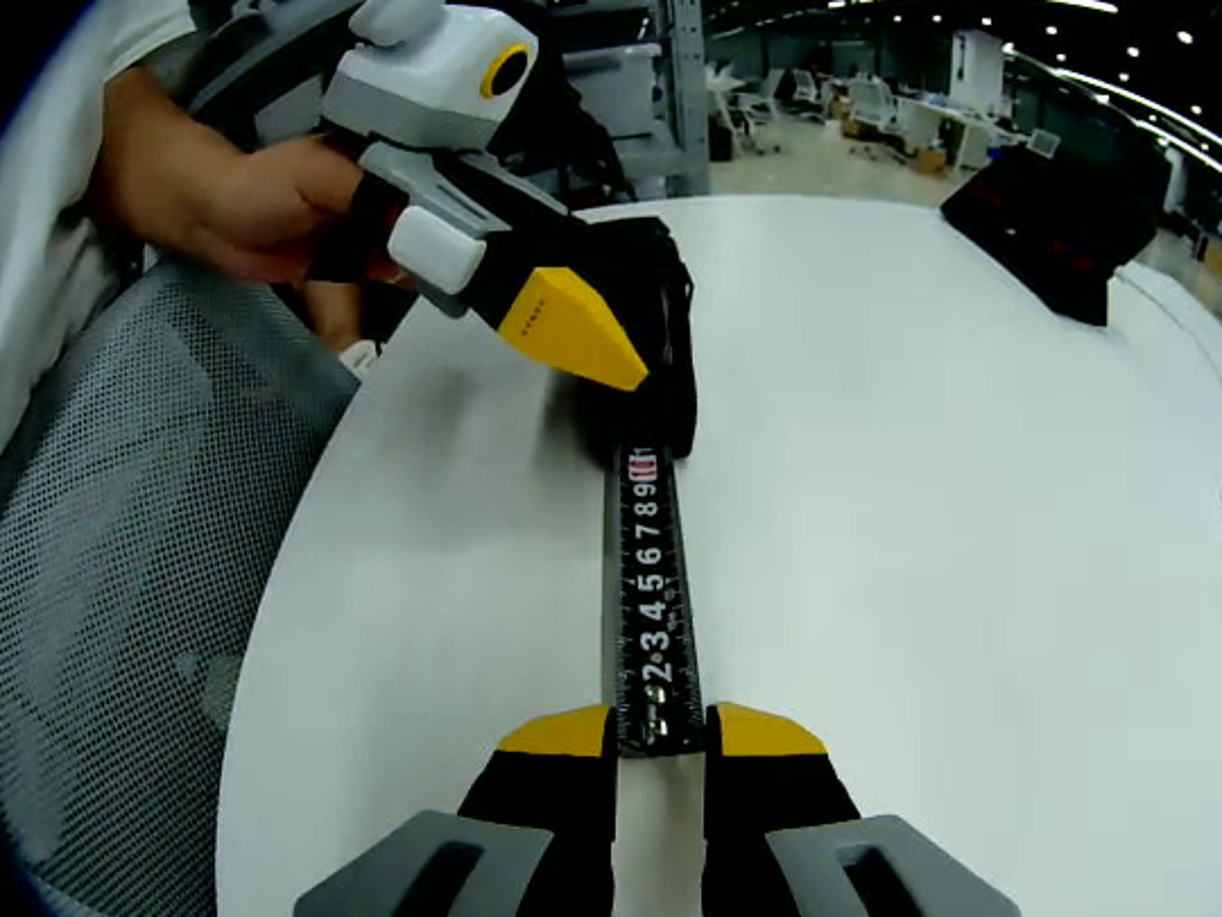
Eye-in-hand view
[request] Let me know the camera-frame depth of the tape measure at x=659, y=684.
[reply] About 11.6 cm from the camera.
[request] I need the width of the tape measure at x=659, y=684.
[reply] Around 2.0 cm across.
